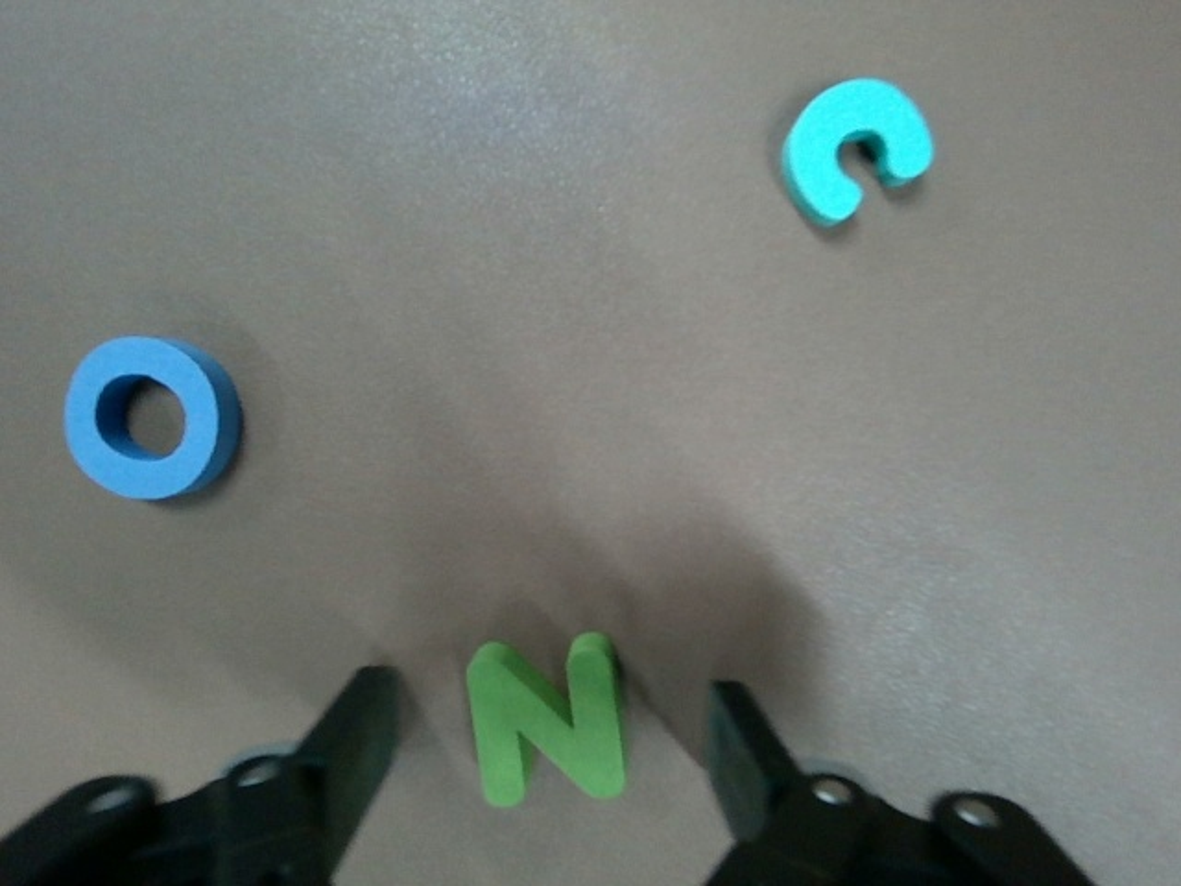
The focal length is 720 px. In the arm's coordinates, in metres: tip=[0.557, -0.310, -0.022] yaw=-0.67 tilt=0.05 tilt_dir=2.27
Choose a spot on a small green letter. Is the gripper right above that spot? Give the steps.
Small green letter: pixel (523, 715)
Where the gripper would land: (551, 721)
Error right in the image ≈ -0.002 m
Error up in the image ≈ 0.011 m
Image right, in the arm's axes = (cos(yaw), sin(yaw)) = (cos(-0.67), sin(-0.67)) = (0.784, -0.621)
Image up, in the arm's axes = (-sin(yaw), cos(yaw)) = (0.621, 0.784)
Move = error right × image right + error up × image up = -0.002 × (0.784, -0.621) + 0.011 × (0.621, 0.784) = (0.005, 0.010) m
New position = tip + move = (0.557, -0.310) + (0.005, 0.010) = (0.562, -0.300) m
Distance to move = √(0.005² + 0.010²) = 0.011 m
Lined up (within 0.02 m)? 0.011 < 0.02, so yes
